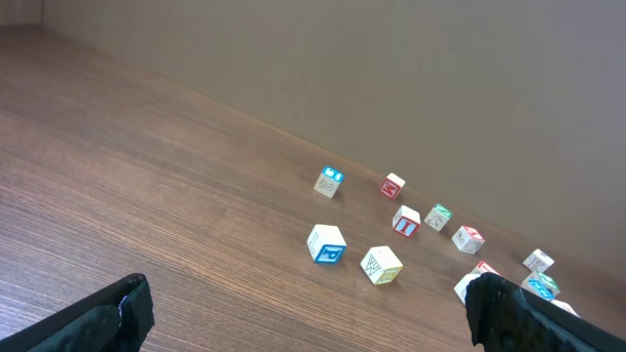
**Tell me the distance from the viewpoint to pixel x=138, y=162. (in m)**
0.388 meters

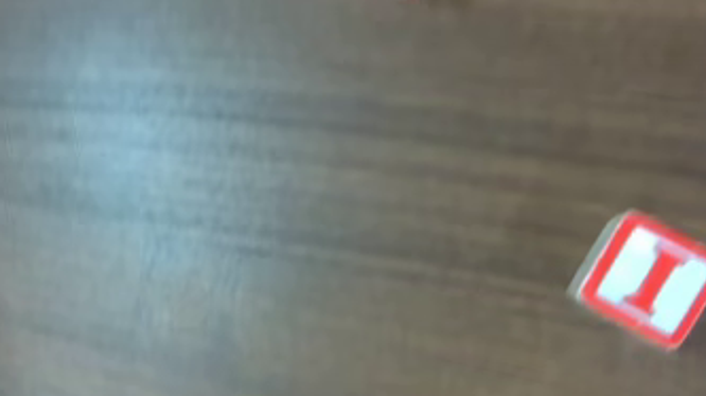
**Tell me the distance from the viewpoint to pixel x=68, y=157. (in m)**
0.280 meters

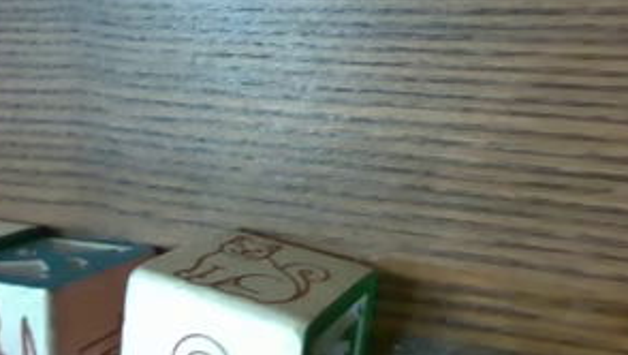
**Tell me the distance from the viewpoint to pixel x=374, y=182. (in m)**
0.122 meters

